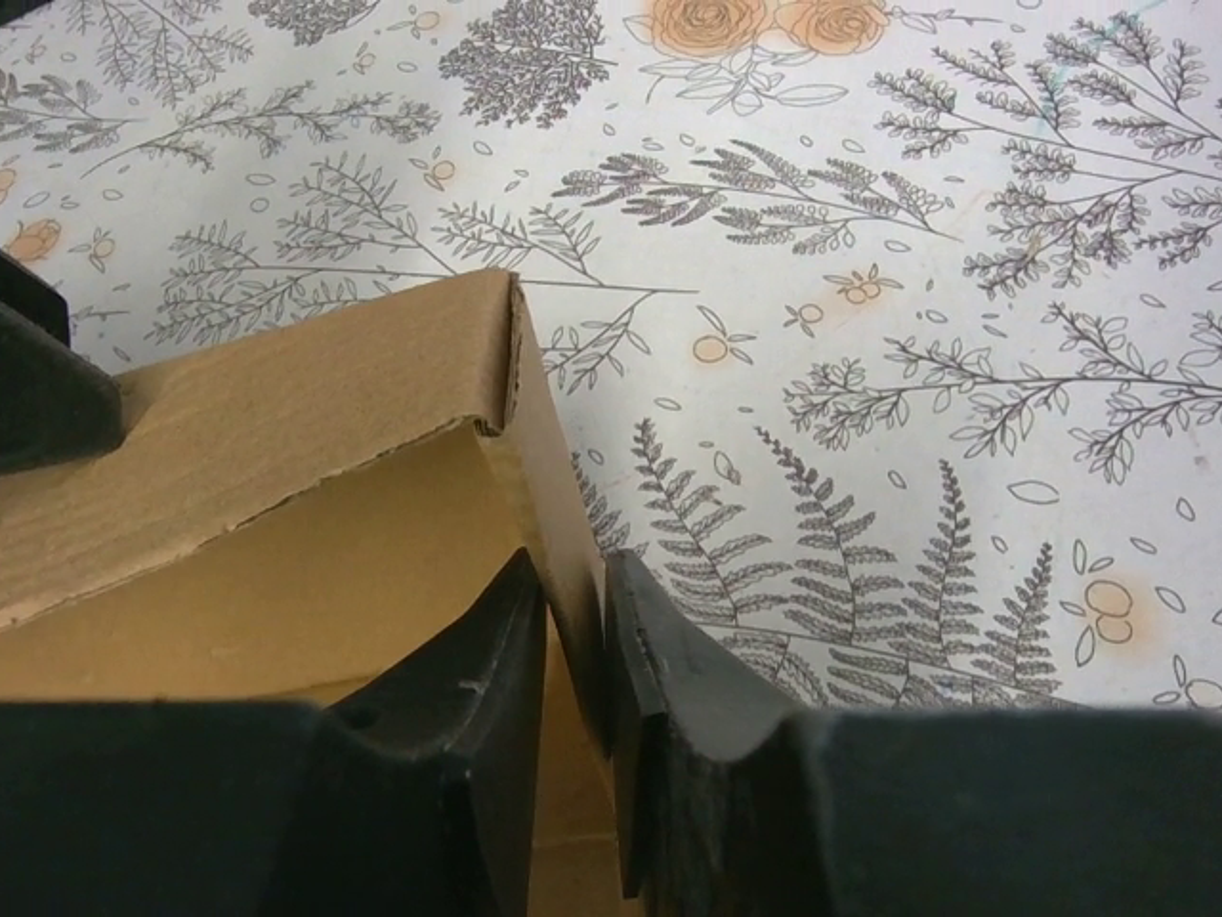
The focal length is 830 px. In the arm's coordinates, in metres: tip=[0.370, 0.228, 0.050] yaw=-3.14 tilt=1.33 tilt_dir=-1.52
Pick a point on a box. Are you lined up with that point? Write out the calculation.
Box: at (235, 562)
Spot straight below the gripper: (574, 569)
Gap right in the image: about -0.073 m
Gap up in the image: about 0.008 m
Image right, in the arm's axes = (cos(yaw), sin(yaw)) = (cos(-3.14), sin(-3.14)) = (-1.000, -0.002)
Image up, in the arm's axes = (-sin(yaw), cos(yaw)) = (0.002, -1.000)
Move = gap right * image right + gap up * image up = -0.073 * (-1.000, -0.002) + 0.008 * (0.002, -1.000) = (0.073, -0.008) m
Target = tip + move = (0.370, 0.228) + (0.073, -0.008) = (0.443, 0.220) m
Distance to move = sqrt(0.073^2 + (-0.008)^2) = 0.073 m
Lined up (within 0.02 m)? 0.073 >= 0.02, so no
